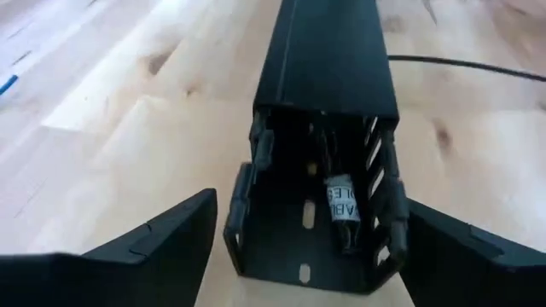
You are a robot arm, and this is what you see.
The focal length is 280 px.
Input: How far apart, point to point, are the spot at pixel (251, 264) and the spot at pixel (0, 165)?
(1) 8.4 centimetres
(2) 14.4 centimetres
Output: 2
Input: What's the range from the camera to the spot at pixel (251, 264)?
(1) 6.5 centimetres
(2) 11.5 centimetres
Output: 2
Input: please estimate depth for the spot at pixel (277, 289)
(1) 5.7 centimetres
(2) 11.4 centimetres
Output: 2
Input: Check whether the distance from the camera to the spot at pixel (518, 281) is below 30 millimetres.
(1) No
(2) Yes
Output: 1
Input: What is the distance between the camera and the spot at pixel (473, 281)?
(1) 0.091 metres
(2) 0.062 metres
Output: 2
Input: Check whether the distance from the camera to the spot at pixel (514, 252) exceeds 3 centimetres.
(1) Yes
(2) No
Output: 1
